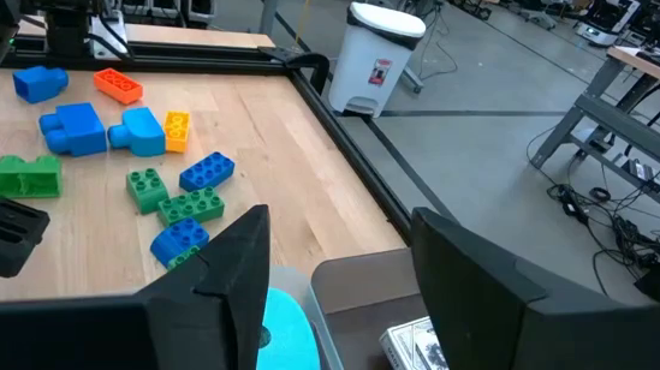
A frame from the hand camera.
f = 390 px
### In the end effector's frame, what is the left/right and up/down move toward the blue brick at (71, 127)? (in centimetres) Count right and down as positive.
[-28.1, 6.9]

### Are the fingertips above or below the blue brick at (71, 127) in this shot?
below

